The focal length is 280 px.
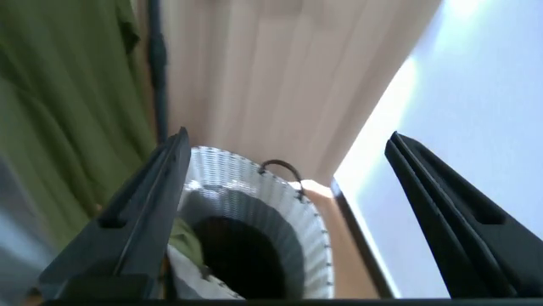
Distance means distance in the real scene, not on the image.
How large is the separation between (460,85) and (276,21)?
52.1 cm

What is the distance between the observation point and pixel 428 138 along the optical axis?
822 millimetres

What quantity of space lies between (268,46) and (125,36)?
44.4 cm

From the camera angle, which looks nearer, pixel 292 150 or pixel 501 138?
pixel 501 138

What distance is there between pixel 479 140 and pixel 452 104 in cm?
12.1

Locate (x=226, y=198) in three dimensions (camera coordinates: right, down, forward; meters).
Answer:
(-0.143, 0.141, 0.924)

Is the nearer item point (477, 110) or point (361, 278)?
point (477, 110)

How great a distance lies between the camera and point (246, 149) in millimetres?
1126

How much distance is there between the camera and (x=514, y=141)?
2.026 feet

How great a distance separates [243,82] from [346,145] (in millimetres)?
536

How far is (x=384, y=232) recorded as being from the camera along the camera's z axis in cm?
101.4

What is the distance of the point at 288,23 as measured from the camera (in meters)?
0.781

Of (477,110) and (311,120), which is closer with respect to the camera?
(477,110)

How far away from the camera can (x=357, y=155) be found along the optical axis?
1.132 m

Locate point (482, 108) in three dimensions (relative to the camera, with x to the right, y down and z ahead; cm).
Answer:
(52.1, -11.7, 67.7)

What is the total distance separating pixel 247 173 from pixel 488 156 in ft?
2.026

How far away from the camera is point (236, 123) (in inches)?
40.41

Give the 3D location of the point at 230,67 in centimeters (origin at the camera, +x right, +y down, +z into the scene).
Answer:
(-12.4, -27.4, 86.2)

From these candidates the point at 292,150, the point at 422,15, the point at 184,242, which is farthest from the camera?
the point at 292,150

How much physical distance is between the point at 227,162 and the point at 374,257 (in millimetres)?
673

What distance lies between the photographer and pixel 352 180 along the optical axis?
1172 millimetres

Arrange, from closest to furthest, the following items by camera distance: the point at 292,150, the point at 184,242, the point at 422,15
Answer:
1. the point at 184,242
2. the point at 422,15
3. the point at 292,150

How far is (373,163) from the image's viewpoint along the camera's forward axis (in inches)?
41.34
